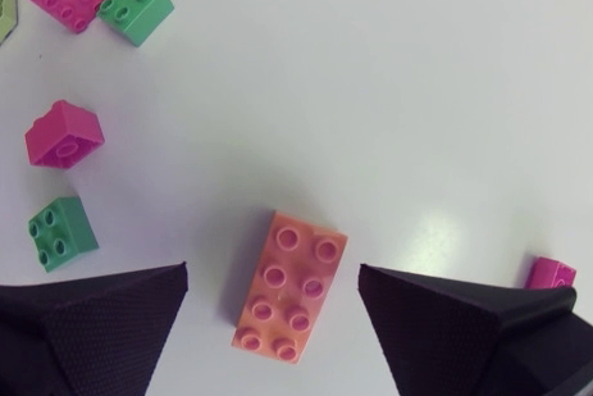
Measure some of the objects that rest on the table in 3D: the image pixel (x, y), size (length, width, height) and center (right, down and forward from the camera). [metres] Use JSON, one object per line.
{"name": "pink toy brick", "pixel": [62, 137], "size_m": [0.035, 0.023, 0.031], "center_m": [-0.115, -0.031, 0.112]}
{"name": "green toy brick", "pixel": [62, 231], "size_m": [0.038, 0.031, 0.023], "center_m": [-0.122, 0.020, 0.117]}

